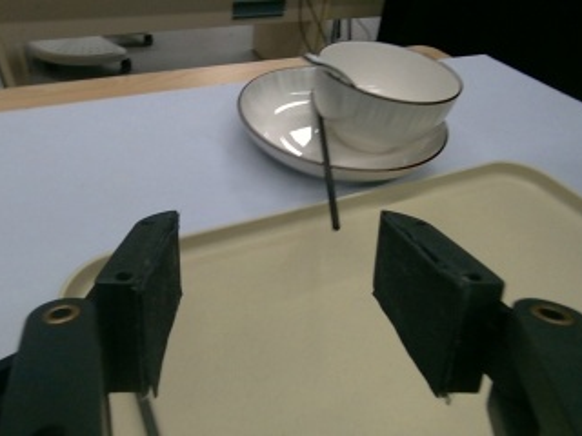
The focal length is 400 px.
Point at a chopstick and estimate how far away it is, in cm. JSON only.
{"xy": [321, 122], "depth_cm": 32.4}
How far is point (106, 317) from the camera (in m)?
0.07
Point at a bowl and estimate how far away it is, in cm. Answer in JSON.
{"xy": [382, 113], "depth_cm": 28.1}
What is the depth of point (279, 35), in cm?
183.7
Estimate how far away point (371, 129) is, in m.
0.29
